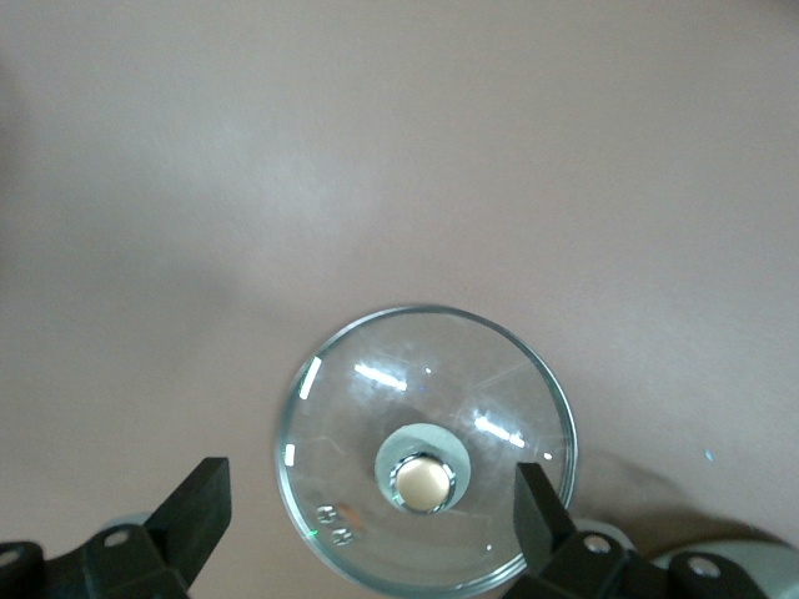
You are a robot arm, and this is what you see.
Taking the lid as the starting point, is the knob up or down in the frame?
Down
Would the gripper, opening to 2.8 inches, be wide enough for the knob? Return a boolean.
True
